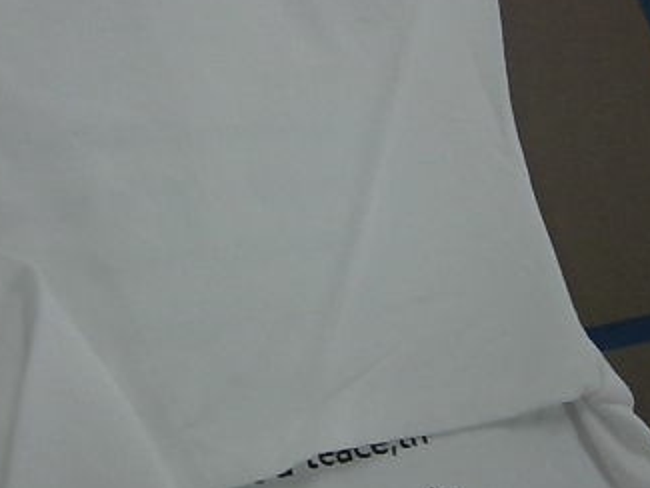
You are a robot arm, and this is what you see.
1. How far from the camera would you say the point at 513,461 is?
The camera is 31.5 centimetres from the point at 513,461.
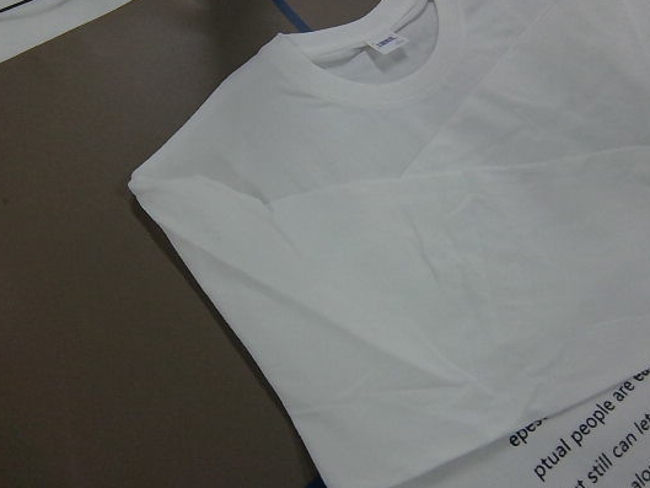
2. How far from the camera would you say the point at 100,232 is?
The camera is 39.2 centimetres from the point at 100,232.
